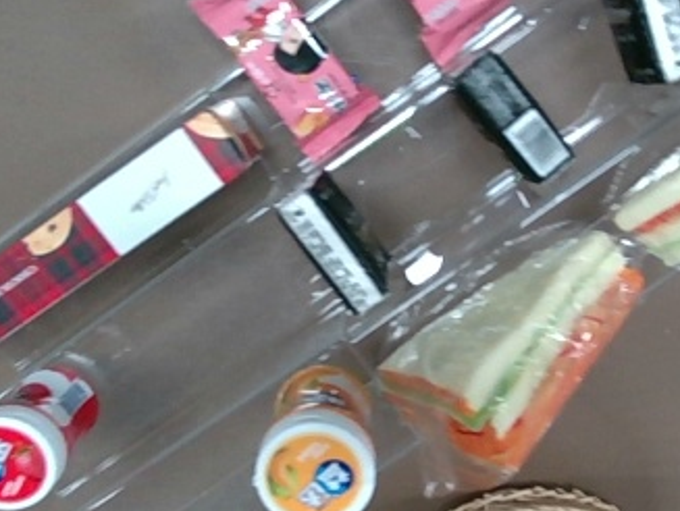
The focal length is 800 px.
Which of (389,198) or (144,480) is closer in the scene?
(389,198)

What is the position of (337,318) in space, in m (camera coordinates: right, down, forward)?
(-0.001, 0.046, 0.585)

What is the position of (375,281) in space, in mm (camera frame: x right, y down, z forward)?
(20, 14, 441)

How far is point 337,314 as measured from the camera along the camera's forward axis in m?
0.58

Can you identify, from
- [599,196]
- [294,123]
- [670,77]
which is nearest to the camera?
[670,77]

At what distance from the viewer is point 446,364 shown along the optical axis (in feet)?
1.20

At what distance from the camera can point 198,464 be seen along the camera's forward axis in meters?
0.61

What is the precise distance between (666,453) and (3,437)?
46.9cm

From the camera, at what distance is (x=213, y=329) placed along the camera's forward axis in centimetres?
59.1

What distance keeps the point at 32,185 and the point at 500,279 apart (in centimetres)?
34.4

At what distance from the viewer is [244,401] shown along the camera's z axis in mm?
601

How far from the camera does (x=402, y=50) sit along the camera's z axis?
0.55 meters

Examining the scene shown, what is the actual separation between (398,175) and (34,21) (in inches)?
10.40

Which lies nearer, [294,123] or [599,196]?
[294,123]

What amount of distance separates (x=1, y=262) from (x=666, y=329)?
1.494 ft

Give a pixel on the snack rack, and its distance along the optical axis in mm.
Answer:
[419,229], 570 mm

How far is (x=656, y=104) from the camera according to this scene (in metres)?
0.53

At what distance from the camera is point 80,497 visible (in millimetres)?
625
